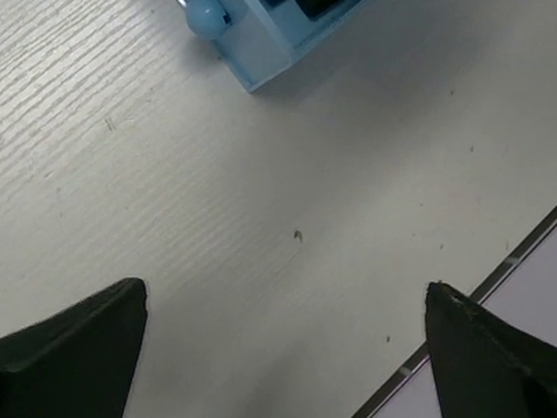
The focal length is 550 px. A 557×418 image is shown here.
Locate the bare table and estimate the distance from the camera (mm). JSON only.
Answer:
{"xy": [49, 128], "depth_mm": 255}

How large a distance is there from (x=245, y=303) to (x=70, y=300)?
8.5 cm

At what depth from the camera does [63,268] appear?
0.850ft

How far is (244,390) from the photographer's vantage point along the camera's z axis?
0.937ft

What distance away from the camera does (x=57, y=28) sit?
0.835 ft

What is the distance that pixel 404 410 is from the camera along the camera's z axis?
0.31 m

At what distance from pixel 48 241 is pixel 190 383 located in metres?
0.10

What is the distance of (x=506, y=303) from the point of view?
0.33m

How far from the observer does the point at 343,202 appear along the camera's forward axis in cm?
29.6

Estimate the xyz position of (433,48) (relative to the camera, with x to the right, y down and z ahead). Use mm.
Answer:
(88, -90, 307)

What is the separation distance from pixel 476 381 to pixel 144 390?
0.21 metres

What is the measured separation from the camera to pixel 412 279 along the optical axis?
310 millimetres

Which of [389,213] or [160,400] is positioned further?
[389,213]

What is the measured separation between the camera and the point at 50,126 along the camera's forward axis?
25.5 centimetres

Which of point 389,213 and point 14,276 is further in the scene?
point 389,213

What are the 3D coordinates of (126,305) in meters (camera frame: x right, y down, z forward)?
(-0.037, 0.024, 0.134)

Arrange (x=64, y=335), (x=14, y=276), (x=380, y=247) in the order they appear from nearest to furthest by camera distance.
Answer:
1. (x=64, y=335)
2. (x=14, y=276)
3. (x=380, y=247)

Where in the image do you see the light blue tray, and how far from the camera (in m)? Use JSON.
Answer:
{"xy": [233, 52], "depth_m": 0.260}

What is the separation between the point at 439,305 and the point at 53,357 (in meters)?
0.09
